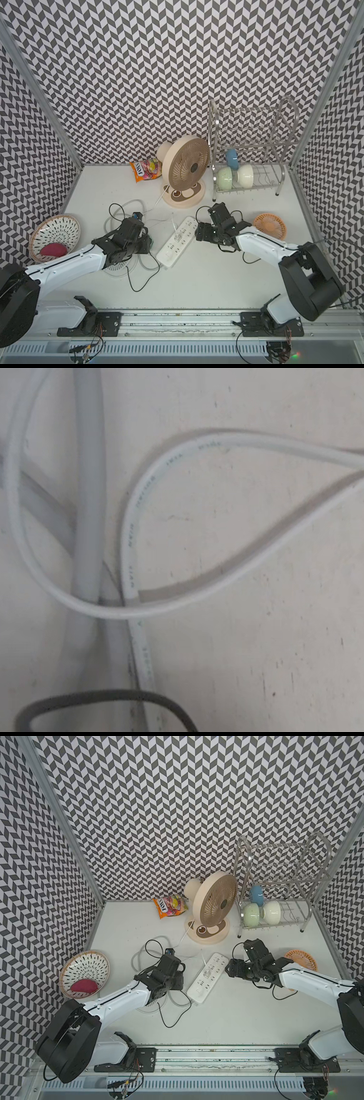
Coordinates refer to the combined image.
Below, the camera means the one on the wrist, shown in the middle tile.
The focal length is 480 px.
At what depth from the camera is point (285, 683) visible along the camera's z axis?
0.463ft

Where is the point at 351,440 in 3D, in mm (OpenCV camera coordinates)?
(59, -34, 164)

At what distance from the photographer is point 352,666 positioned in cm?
14.2

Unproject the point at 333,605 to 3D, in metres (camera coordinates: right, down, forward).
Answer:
(0.049, 0.017, 0.148)

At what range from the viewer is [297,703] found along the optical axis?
0.457ft

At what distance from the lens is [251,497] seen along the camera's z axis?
0.158 meters

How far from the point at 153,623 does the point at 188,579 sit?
0.056 ft

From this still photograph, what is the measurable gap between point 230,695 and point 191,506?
5.7 centimetres

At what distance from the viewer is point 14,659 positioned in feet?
0.469

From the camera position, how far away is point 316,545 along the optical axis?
15.4cm

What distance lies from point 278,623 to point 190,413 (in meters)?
0.071

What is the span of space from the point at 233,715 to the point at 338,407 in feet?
0.343

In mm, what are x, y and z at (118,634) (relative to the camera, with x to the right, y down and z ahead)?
(-17, 24, 142)

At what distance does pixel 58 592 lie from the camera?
0.457 feet

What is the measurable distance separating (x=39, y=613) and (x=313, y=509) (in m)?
0.090

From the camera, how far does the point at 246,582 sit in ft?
0.492

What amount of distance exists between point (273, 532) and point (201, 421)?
0.137 feet

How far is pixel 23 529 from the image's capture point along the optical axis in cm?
14.7
